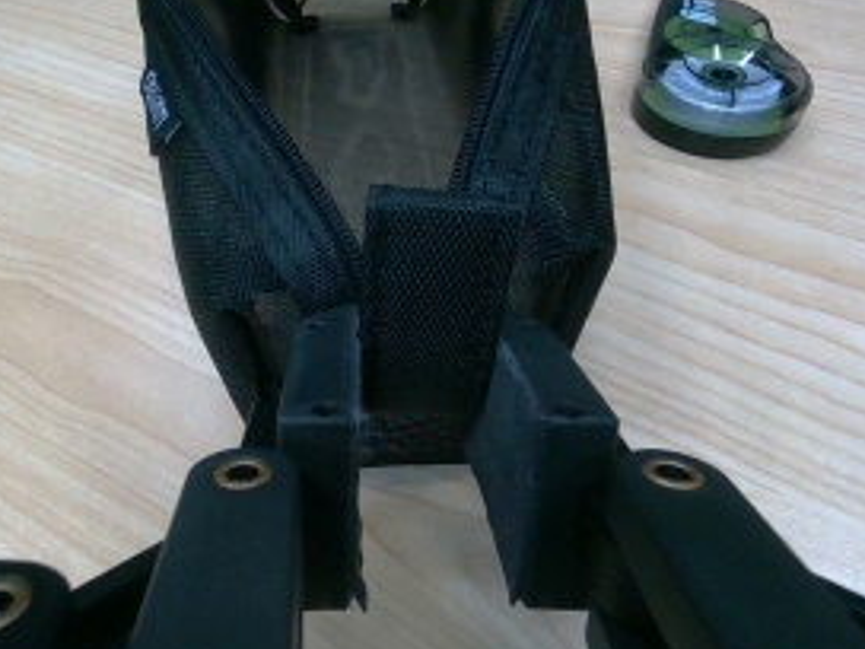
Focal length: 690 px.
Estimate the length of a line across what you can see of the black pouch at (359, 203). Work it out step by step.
Physical size: about 6.8 cm
Edges: (172, 217), (610, 186)
Size in pixels = sqrt((610 - 172)^2 + (217 - 186)^2) = 439 px
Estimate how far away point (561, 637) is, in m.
0.13
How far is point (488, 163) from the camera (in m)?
0.10
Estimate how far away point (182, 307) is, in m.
0.18
